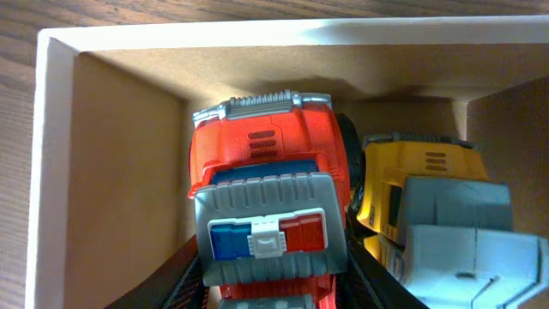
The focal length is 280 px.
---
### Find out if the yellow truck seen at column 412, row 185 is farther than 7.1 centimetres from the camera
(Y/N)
Y.

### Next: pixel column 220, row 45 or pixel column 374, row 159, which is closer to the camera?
Pixel column 220, row 45.

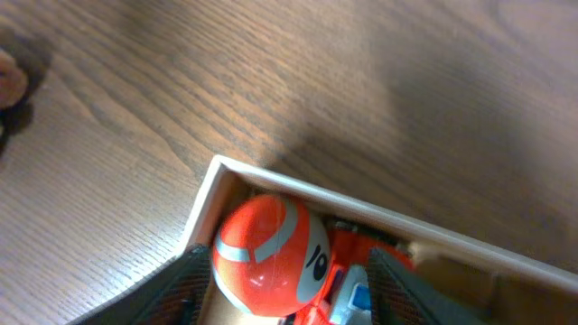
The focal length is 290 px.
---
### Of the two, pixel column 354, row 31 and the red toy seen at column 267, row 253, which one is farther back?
Pixel column 354, row 31.

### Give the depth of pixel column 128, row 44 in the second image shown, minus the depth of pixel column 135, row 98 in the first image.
9.5 centimetres.

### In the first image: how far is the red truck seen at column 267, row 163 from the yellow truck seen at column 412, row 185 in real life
5.9 centimetres.

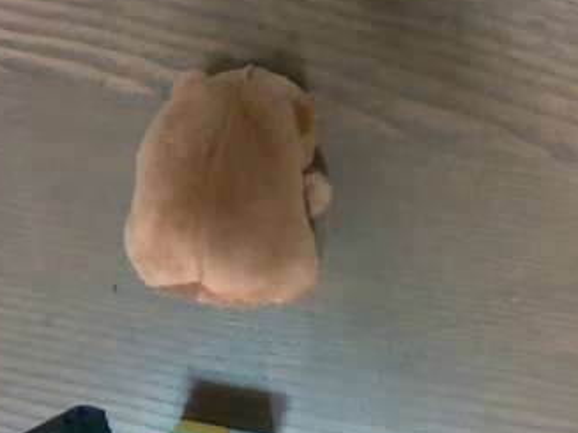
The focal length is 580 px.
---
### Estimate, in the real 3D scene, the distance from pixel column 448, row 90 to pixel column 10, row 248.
24.8 centimetres.

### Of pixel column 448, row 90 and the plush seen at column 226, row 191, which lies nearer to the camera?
The plush seen at column 226, row 191.

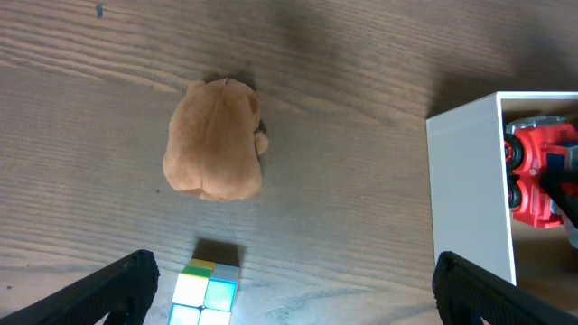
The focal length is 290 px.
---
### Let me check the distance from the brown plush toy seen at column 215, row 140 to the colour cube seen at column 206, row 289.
13.0 centimetres.

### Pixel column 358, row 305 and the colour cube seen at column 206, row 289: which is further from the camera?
Pixel column 358, row 305.

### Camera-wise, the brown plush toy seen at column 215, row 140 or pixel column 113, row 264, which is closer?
Pixel column 113, row 264.

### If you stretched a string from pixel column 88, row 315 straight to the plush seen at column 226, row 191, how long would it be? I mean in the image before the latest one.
12.7 centimetres.

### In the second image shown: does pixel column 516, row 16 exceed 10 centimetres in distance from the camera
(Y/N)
Y.

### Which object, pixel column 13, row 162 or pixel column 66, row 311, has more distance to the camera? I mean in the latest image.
Pixel column 13, row 162.

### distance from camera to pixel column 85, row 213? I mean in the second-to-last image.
31.8 centimetres.

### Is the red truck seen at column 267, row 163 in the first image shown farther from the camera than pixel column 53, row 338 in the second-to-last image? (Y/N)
N.

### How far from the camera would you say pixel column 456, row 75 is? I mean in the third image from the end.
23.0 centimetres.

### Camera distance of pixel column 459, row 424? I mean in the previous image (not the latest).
30.1 centimetres.

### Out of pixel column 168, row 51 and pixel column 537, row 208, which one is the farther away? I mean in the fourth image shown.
Pixel column 168, row 51.

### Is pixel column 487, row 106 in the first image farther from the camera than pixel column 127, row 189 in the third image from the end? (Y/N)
N.

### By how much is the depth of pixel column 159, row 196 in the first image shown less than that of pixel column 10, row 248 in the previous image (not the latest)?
15.4 centimetres.

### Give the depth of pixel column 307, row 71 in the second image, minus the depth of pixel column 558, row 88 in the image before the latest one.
-8.9 centimetres.

